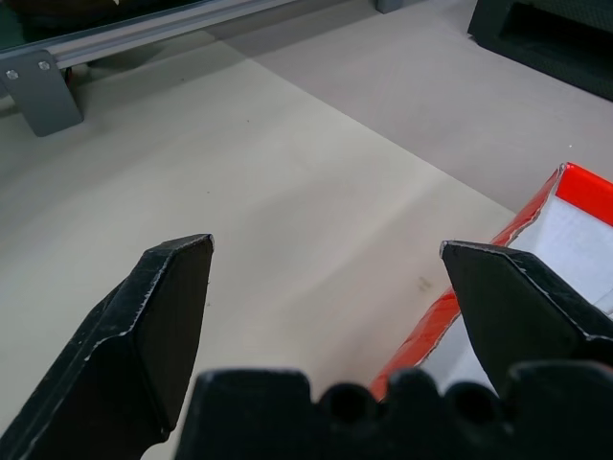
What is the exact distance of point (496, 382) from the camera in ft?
0.255

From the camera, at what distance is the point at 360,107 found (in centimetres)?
36.0

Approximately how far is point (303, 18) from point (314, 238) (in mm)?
355

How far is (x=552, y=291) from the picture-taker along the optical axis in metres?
0.067

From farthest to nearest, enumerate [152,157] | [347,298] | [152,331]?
[152,157] → [347,298] → [152,331]

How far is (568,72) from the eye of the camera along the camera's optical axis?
386 millimetres

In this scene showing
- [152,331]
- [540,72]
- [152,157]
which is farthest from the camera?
[540,72]

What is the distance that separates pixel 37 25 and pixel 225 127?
159mm

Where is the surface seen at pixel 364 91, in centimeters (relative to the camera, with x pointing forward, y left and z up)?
(37.9, -6.3, 13.9)

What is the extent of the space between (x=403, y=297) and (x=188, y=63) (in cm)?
32.9

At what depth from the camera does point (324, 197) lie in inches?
11.10

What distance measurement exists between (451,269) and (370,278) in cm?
13.8

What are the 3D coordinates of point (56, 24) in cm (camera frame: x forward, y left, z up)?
(28.8, 18.9, 15.8)

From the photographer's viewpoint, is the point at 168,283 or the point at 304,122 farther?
the point at 304,122

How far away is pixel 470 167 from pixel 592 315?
0.275 meters

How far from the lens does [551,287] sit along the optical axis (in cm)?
6.8

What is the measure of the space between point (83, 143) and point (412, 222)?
10.79 inches

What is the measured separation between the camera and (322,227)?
0.263 m

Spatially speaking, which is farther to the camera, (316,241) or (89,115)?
(89,115)

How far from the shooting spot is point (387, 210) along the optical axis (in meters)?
0.277

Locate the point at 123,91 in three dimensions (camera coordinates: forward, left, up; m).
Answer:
(0.363, 0.173, 0.134)

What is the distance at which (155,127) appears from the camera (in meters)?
0.331

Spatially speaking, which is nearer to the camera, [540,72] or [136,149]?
[136,149]
